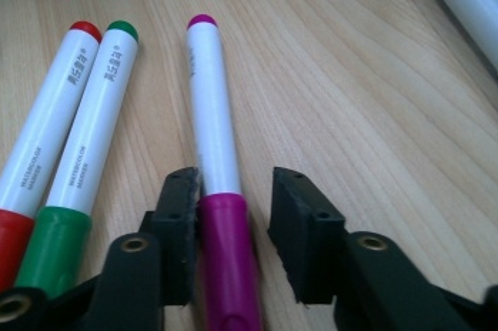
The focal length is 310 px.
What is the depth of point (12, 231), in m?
0.095
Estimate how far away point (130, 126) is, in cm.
12.7
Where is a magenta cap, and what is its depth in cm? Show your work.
Location: (230, 277)
Opposite edges: (203, 271), (256, 266)
Span in pixels = sqrt((256 - 203)^2 + (271 - 266)^2) = 53 px
Actual span ≈ 1.4 cm
Depth = focal length * actual span / span in pixels = 310 * 1.4 / 53 = 8.2 cm
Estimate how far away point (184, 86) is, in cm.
13.7
